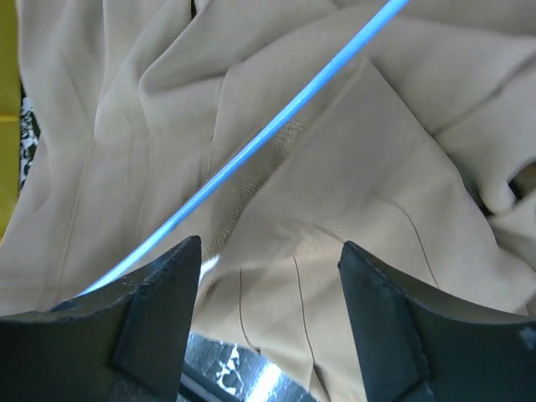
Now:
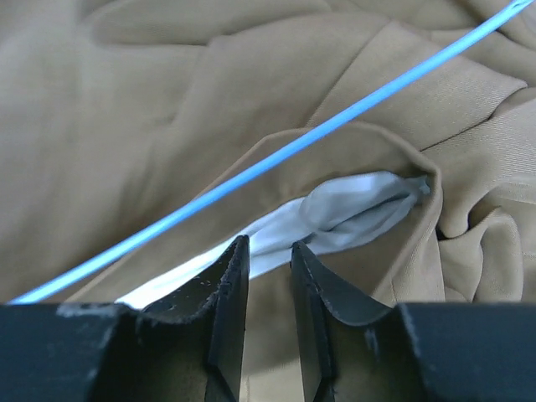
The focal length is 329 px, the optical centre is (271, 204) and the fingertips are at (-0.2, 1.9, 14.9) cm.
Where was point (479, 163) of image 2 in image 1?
[494, 143]
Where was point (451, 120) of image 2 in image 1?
[454, 102]
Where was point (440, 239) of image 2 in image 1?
[486, 215]
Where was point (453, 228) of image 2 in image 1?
[494, 200]
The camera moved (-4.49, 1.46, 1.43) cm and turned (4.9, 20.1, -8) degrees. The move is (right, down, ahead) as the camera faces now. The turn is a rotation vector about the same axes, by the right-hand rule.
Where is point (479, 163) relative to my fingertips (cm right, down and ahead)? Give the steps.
In image 1: (494, 143)
Lens distortion: small
With the camera's turn undone = (494, 143) rotated by (-4.9, -20.1, 8) degrees = (356, 198)
Parallax in x = 356 - 479 = -123 px
Pixels from centre = 356 - 271 = 85 px
Depth = (focal length * move right - pixels from centre * move ahead) / parallax = (329 * (-4.49) - 85 * 1.43) / (-123) = (-1477.21 - 121.55) / (-123) = -1598.76 / (-123) = 13.0 cm
Right of the camera = (x - centre x) * depth / focal length = (479 - 271) * 13.0 / 329 = 8.2 cm
Down from the camera = (y - centre y) * depth / focal length = (163 - 204) * 13.0 / 329 = -1.6 cm
Offset = (right, down, depth) - fingertips = (8.2, -1.6, 13.0) - (-0.2, 1.9, 14.9) = (8.4, -3.5, -1.9) cm
Between the fingers? no
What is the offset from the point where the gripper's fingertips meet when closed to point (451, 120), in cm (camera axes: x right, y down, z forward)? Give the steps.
In image 1: (454, 102)
Lens distortion: small
With the camera's turn undone = (454, 102) rotated by (-4.9, -20.1, 8) degrees = (330, 158)
Parallax in x = 330 - 451 = -121 px
Pixels from centre = 330 - 271 = 59 px
Depth = (focal length * move right - pixels from centre * move ahead) / parallax = (329 * (-4.49) - 59 * 1.43) / (-121) = (-1477.21 - 84.37) / (-121) = -1561.58 / (-121) = 12.9 cm
Right of the camera = (x - centre x) * depth / focal length = (451 - 271) * 12.9 / 329 = 7.1 cm
Down from the camera = (y - centre y) * depth / focal length = (120 - 204) * 12.9 / 329 = -3.3 cm
Offset = (right, down, depth) - fingertips = (7.1, -3.3, 12.9) - (-0.2, 1.9, 14.9) = (7.3, -5.2, -2.0) cm
Between the fingers? no
